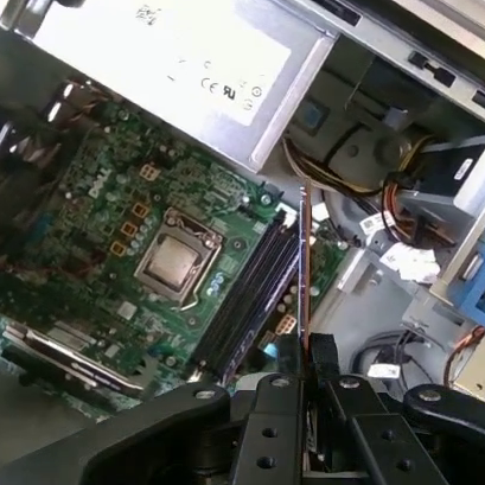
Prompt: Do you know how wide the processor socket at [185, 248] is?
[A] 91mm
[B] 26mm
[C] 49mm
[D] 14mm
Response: [C] 49mm

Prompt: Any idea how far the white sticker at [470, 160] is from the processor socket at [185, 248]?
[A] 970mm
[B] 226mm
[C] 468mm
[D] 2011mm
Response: [B] 226mm

